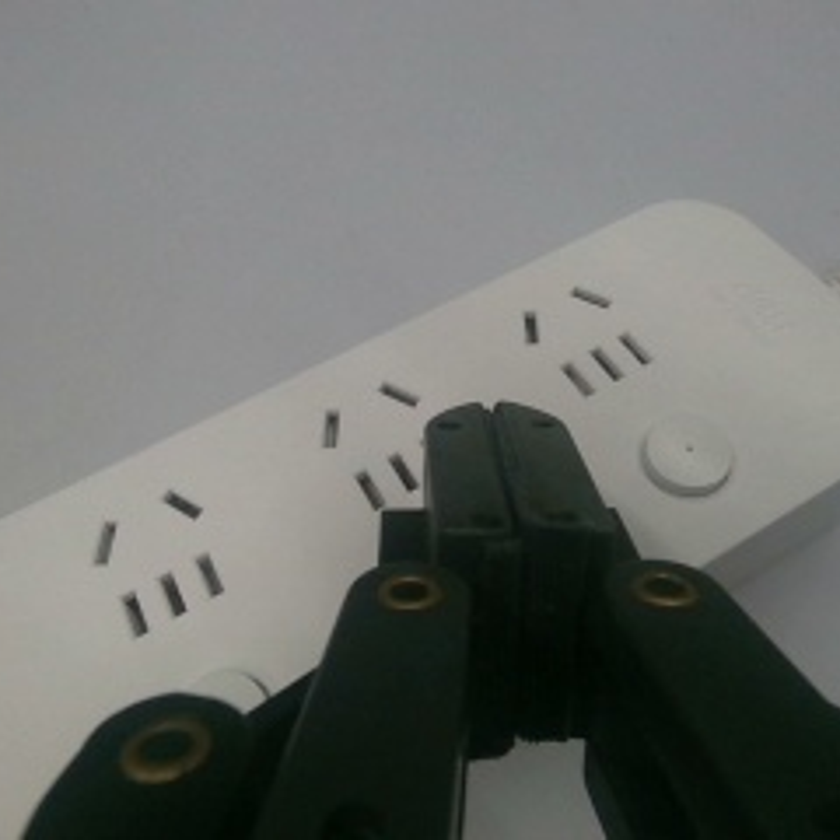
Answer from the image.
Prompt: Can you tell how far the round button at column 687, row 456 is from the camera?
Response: About 12.5 centimetres from the camera.

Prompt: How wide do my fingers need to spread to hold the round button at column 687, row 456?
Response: Maybe 1.4 centimetres.

